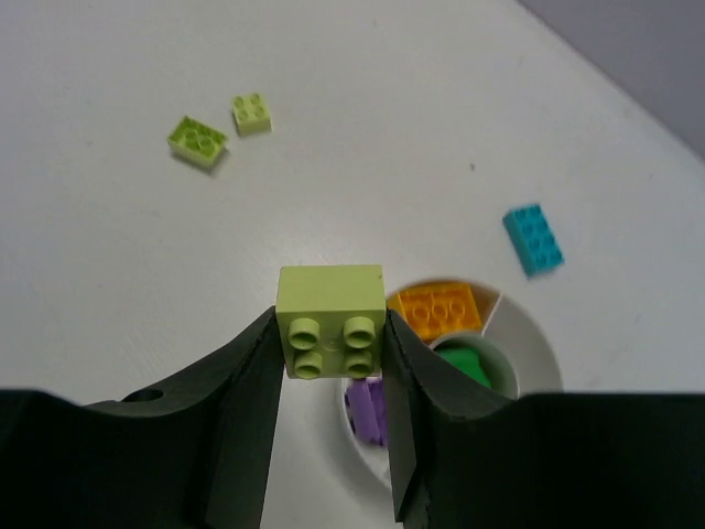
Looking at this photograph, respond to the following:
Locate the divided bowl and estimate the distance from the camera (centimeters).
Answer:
[534,351], 30.4 centimeters

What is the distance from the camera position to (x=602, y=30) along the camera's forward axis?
0.47 meters

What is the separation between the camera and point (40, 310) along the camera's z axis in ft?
1.17

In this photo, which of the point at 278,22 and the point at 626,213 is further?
the point at 278,22

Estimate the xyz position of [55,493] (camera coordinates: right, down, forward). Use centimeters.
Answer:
(-2.7, 2.0, 3.8)

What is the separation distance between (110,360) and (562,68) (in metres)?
0.56

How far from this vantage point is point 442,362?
9.9cm

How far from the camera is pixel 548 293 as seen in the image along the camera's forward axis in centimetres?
40.7

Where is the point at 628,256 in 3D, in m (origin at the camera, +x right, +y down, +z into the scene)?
(0.276, -0.015, 0.428)

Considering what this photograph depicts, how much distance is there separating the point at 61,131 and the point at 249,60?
0.652ft

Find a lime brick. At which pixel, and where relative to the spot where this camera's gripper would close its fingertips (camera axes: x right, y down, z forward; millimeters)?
[331, 314], offset (0, -3, -19)

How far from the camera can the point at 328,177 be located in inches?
16.61

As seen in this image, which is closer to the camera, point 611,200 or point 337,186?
point 337,186

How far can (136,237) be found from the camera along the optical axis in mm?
384

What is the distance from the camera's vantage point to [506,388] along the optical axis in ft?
0.87

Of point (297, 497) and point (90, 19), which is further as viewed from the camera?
point (90, 19)

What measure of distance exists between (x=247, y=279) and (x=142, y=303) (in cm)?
9.0

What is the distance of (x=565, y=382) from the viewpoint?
0.38m

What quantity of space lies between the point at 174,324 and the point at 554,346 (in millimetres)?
337
